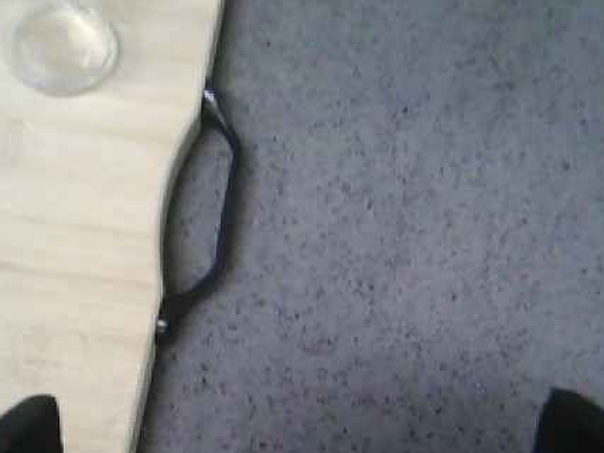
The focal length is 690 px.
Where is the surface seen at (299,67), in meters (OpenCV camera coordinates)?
(-0.001, -0.073, 0.324)

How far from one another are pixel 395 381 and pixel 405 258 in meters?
0.052

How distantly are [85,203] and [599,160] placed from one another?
0.741 ft

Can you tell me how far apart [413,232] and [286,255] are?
5.6 cm

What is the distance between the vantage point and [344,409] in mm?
264

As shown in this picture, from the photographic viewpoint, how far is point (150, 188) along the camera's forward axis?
27.3cm

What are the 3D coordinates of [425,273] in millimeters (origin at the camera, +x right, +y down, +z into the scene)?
(52, 20, 289)

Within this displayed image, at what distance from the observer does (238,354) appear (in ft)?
0.881

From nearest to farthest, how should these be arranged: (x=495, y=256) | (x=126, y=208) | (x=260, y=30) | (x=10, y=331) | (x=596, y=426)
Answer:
1. (x=596, y=426)
2. (x=10, y=331)
3. (x=126, y=208)
4. (x=495, y=256)
5. (x=260, y=30)

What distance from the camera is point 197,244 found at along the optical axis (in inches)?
11.20

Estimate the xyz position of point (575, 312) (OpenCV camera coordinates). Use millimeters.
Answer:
(114, 36, 288)

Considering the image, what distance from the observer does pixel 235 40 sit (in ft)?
1.070

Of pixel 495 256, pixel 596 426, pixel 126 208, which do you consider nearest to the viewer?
pixel 596 426

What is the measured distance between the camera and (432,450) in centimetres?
26.0

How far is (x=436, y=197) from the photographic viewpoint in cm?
30.3

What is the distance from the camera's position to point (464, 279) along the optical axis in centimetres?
28.9

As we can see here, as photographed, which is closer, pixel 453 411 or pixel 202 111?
pixel 453 411

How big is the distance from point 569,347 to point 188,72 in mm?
195

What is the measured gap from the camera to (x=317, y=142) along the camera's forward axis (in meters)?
0.309

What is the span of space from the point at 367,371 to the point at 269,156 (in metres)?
0.102

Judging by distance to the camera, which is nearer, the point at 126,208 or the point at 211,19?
the point at 126,208

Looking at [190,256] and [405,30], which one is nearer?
[190,256]

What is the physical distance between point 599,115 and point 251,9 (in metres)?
0.172
